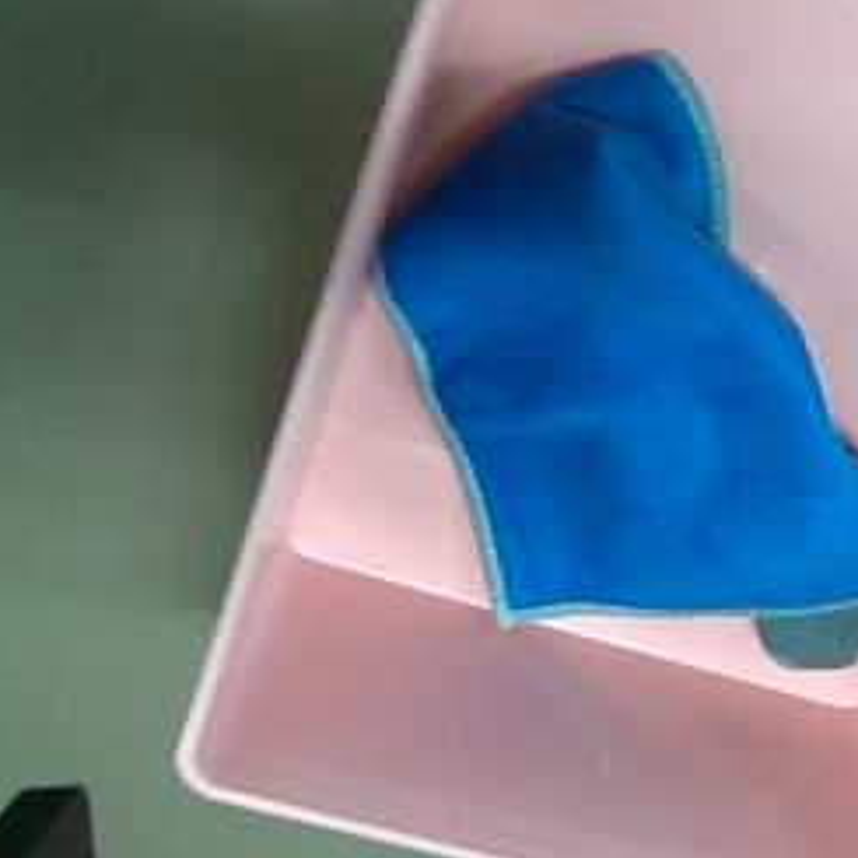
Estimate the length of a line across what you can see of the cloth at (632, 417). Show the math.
Physical size ≈ 17.2 cm
Edges: (478, 142), (741, 613)
Size in the image = √((741 - 478)² + (613 - 142)²) = 539 px
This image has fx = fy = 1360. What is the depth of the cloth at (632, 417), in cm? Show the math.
Depth = focal length × physical size / size in the image = 1360 × 17.2 / 539 = 43.4 cm
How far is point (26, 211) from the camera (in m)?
0.402
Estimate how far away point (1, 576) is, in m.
0.463
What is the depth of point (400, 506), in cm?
45.2
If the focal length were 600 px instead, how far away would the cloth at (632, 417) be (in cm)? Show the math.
Depth = focal length × physical size / size in the image = 600 × 17.2 / 539 = 19.1 cm
